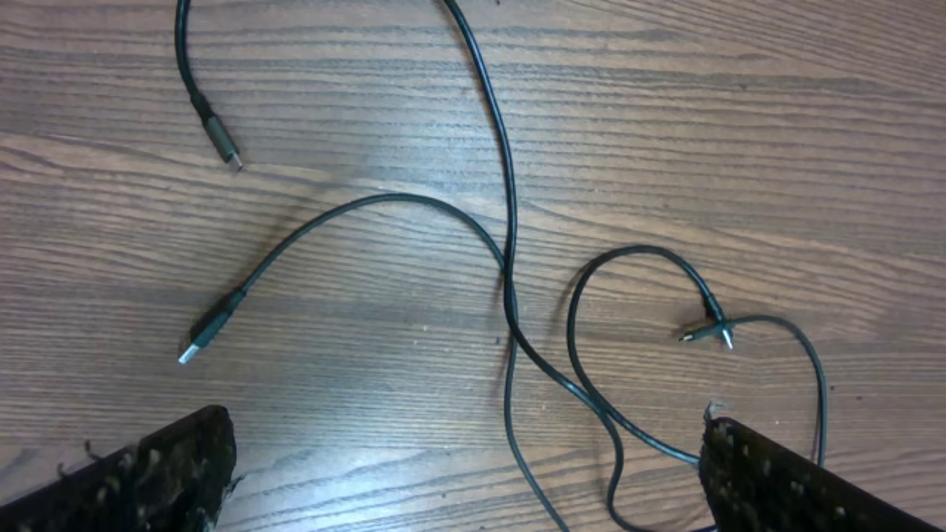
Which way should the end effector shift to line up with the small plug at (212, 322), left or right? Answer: Left
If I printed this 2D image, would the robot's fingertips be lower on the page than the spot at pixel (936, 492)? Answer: No
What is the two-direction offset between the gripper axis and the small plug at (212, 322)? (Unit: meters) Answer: 0.141 meters left, then 0.068 meters down
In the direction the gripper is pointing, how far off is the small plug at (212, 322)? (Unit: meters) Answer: Approximately 0.146 meters
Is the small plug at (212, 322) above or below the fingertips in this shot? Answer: Above
